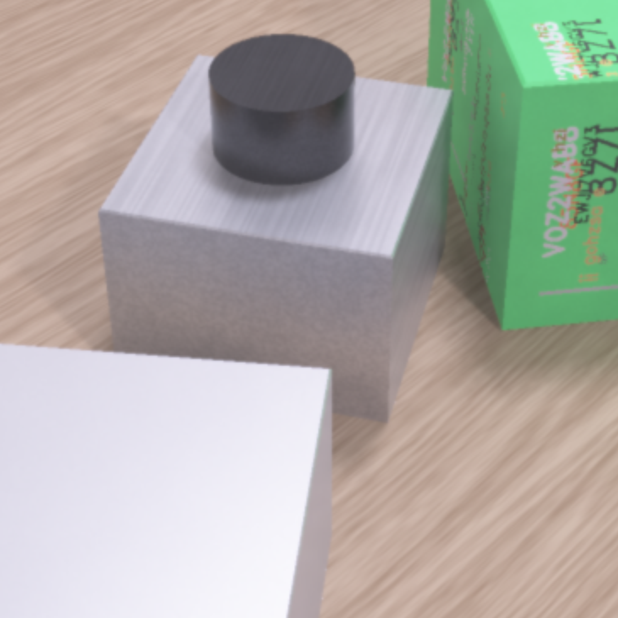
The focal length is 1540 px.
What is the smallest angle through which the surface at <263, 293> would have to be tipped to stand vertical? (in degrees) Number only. 0
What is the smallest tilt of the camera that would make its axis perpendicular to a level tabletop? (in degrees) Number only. 49
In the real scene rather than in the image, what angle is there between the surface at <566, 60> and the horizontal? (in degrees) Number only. 0
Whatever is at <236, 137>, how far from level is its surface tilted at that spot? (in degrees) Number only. 90
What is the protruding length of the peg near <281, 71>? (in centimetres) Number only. 2
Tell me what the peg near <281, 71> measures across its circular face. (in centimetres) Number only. 3
